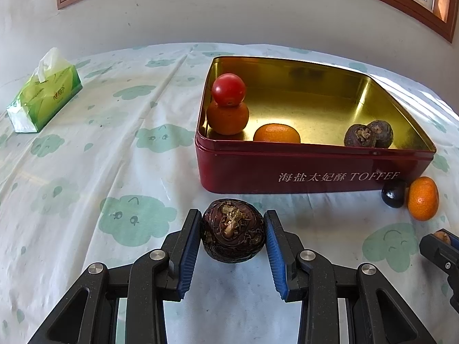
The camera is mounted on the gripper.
Q1. If a torch held at the camera lights two identical objects, which ends up lit more weakly, the green tissue pack or the dark wrinkled round fruit at pixel (233, 235)?
A1. The green tissue pack

Q2. Imagine a barrier running down the right edge of the frame. Which would be nearer to it sideways, the green tissue pack or the red tomato at pixel (227, 88)?
A2. The red tomato

Q3. If the green tissue pack is towed to the left on screen, is it being pulled toward the red tomato at pixel (227, 88)?
A3. No

Q4. Cutting a taut straight cable from the camera to each object, which object, the green tissue pack or the dark wrinkled round fruit at pixel (233, 235), gets the shorter cable?
A4. The dark wrinkled round fruit

Q5. If this picture were rotated 90 degrees clockwise, which of the dark wrinkled round fruit at pixel (233, 235) or the red tomato at pixel (227, 88) would be further left?
A5. The dark wrinkled round fruit

